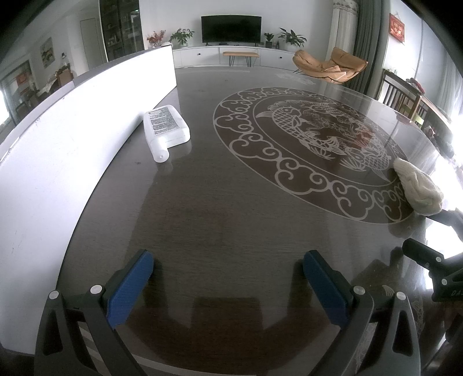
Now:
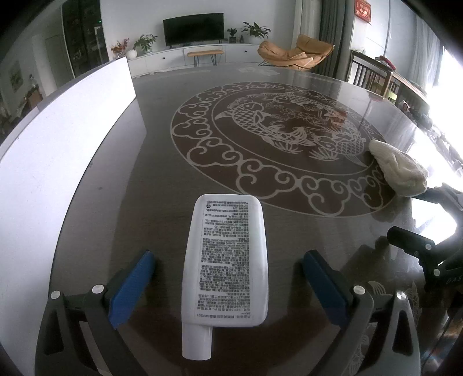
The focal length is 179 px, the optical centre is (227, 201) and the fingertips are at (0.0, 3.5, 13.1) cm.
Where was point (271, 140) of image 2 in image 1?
[307, 144]
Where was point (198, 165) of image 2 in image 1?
[240, 156]
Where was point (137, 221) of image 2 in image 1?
[175, 200]
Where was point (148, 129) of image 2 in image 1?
[190, 117]
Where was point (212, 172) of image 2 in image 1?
[253, 163]
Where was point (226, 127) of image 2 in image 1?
[266, 126]
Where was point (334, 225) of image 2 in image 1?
[357, 228]
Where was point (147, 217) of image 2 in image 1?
[187, 197]
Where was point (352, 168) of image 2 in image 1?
[377, 181]
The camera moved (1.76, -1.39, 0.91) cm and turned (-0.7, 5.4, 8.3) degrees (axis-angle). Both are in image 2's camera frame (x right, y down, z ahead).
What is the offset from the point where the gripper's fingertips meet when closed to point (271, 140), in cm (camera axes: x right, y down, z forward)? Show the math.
Match in image 1: (307, 144)
Lens distortion: too large to triangulate
Depth ≈ 19.4 cm
Right of the camera ≈ 5.1 cm
Down from the camera ≈ -7.1 cm
Offset = (right, down, depth) - fingertips = (5.1, -7.1, 19.4) - (0.0, 3.5, 13.1) = (5.1, -10.6, 6.3) cm
Would closing now pinch that exact spot? no
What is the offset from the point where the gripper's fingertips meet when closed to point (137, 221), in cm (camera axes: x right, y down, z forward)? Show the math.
Match in image 1: (175, 200)
Lens distortion: too large to triangulate
Depth ≈ 13.6 cm
Right of the camera ≈ -7.6 cm
Down from the camera ≈ 1.7 cm
Offset = (right, down, depth) - fingertips = (-7.6, 1.7, 13.6) - (0.0, 3.5, 13.1) = (-7.6, -1.8, 0.5) cm
Would closing now pinch that exact spot? no
